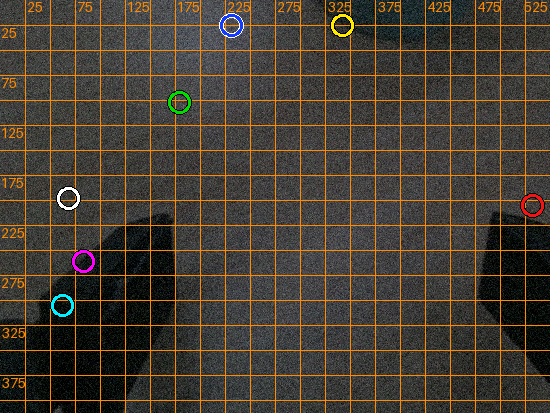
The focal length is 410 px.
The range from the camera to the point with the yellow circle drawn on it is 0.177 metres.
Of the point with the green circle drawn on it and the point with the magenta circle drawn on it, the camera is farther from the point with the green circle drawn on it.
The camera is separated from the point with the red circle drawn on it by 0.133 metres.
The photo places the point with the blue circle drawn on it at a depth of 0.172 metres.
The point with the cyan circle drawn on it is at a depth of 0.061 metres.
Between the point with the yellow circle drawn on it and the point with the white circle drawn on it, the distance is 0.130 metres.
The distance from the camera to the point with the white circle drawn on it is 0.125 metres.
